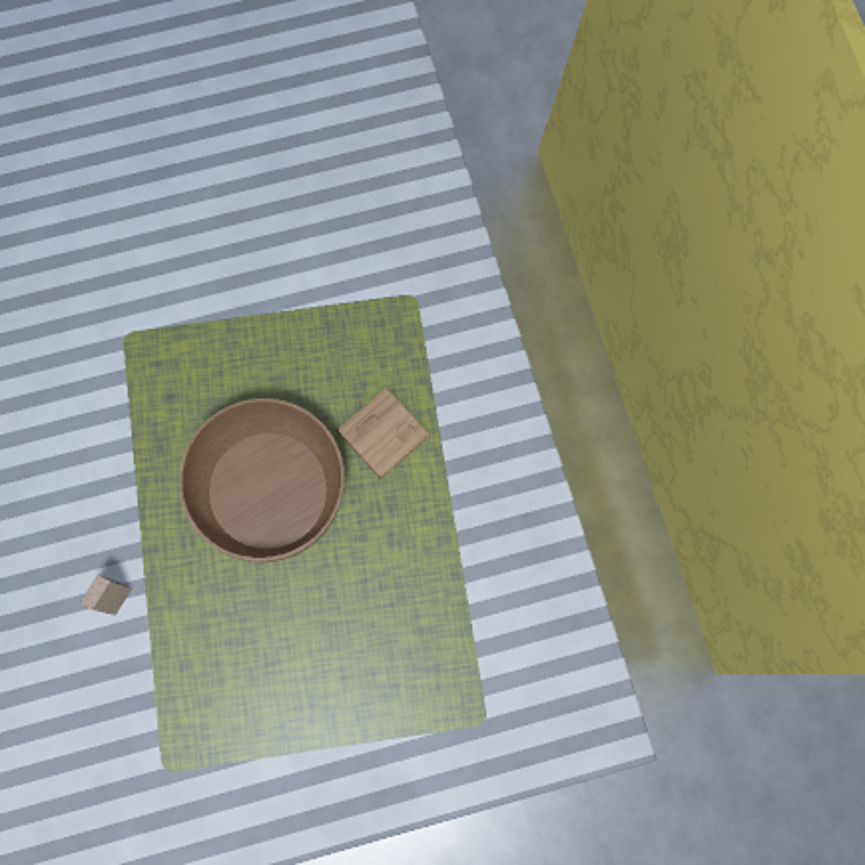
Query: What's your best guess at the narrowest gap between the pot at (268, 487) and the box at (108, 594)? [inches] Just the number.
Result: 3.4
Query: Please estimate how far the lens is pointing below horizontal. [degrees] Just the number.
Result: 76
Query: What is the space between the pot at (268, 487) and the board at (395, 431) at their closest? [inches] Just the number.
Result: 0.9
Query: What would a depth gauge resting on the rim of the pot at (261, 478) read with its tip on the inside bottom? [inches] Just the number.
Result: 2.5
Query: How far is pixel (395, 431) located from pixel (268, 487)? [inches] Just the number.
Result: 5.5
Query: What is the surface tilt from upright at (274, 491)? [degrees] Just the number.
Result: 90
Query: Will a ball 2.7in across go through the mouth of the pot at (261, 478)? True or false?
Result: True.
